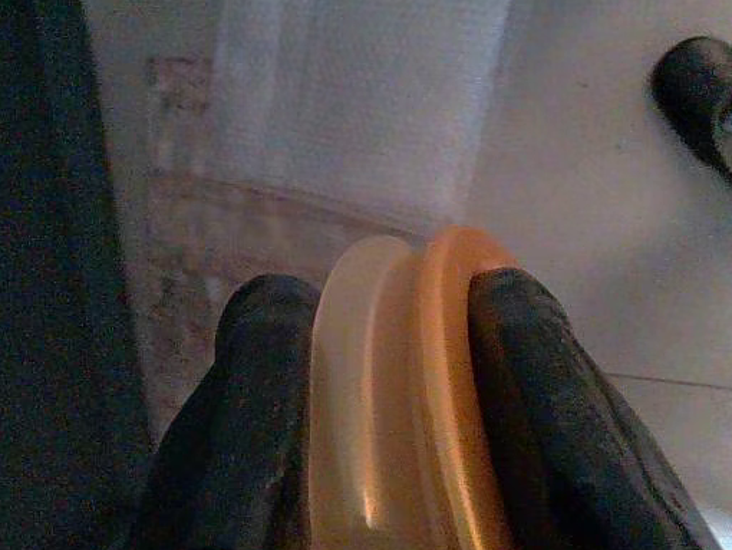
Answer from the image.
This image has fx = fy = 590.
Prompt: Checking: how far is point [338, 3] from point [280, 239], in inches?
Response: 10.3 inches

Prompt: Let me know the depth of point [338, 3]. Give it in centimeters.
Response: 57.6 centimeters

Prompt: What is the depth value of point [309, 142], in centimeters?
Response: 63.0 centimeters

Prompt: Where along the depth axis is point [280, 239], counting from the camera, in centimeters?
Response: 68.2 centimeters

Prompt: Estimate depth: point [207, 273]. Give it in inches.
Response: 28.9 inches

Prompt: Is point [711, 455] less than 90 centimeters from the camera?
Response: Yes

